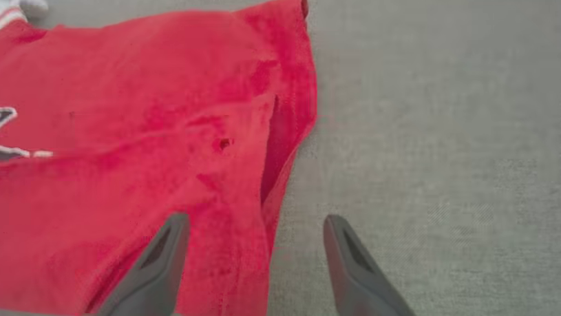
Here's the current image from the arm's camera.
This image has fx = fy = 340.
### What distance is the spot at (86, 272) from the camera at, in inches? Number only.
6.0

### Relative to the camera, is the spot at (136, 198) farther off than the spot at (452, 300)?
Yes.

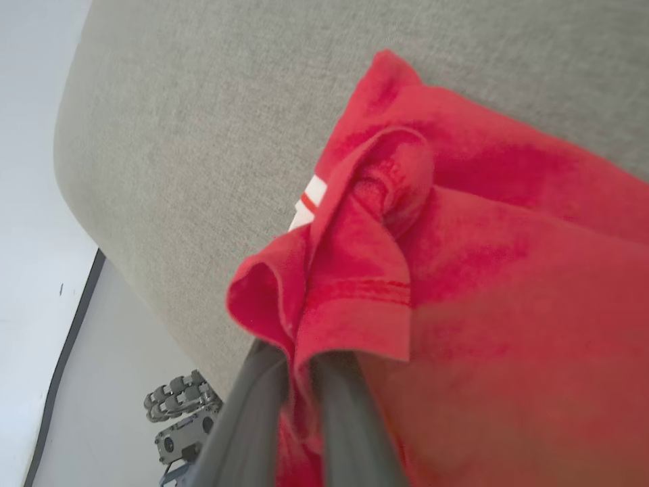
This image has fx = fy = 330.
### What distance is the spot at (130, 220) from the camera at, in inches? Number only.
10.0

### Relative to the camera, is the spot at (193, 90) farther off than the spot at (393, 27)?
Yes.

